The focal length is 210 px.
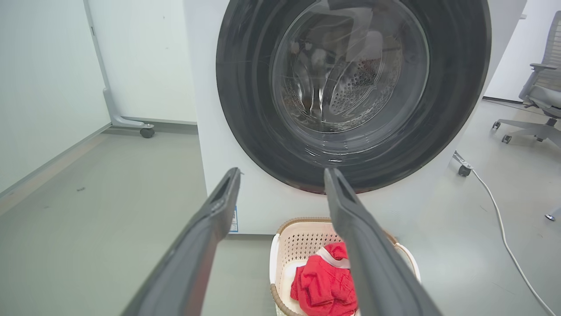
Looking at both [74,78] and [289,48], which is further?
[74,78]

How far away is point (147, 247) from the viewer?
617 millimetres

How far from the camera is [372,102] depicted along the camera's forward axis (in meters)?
0.47

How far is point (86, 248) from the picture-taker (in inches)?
23.38

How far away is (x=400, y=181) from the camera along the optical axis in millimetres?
544

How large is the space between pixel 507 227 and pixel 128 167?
1.60 metres

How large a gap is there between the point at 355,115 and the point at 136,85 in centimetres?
117.9

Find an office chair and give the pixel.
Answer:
(539,101)

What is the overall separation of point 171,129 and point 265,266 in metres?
1.06

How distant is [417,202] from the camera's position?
0.59 meters

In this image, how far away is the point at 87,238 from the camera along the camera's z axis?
0.62 metres

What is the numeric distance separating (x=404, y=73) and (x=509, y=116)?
3.06 meters

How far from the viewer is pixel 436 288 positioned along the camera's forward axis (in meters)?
0.58

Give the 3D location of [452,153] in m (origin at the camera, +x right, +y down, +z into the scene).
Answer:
(0.408, -0.034, 0.500)

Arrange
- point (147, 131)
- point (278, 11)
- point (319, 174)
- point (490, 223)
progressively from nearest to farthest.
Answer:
point (278, 11)
point (319, 174)
point (490, 223)
point (147, 131)

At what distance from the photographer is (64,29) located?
79.2 cm

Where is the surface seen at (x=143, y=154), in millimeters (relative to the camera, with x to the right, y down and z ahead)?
(-678, -65, 1036)

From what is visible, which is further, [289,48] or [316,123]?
[316,123]

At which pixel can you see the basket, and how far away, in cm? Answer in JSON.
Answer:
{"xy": [302, 238], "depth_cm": 56.1}
